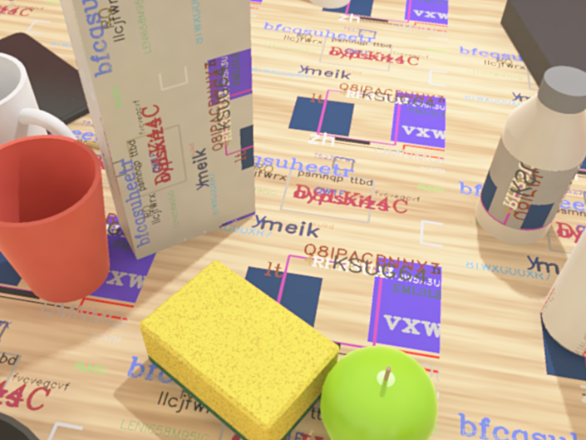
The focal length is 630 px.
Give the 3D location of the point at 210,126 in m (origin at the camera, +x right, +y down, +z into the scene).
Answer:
(-0.049, -0.056, 0.375)

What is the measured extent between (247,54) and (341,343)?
0.18 meters

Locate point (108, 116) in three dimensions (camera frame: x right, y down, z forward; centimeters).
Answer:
(-9.8, -5.5, 33.4)

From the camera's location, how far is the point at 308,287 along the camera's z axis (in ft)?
1.35

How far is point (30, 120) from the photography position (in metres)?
0.40

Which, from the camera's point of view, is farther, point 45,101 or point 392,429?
point 45,101

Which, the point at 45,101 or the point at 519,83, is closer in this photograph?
the point at 45,101

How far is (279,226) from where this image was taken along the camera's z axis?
445 mm

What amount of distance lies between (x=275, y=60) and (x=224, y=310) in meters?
0.31

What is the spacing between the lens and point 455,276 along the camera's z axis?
420 millimetres

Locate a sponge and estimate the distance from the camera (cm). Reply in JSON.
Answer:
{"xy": [239, 355], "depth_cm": 33.0}

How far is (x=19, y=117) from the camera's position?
1.315ft

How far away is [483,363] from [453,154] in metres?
0.19

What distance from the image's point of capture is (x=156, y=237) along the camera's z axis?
0.42m

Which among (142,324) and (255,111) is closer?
(142,324)

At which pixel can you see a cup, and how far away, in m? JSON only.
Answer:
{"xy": [39, 192], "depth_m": 0.396}

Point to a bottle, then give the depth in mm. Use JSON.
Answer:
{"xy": [537, 158], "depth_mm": 385}

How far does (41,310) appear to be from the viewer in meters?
0.39

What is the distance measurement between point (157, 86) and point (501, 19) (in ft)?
1.43

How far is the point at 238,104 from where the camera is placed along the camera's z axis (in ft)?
1.23
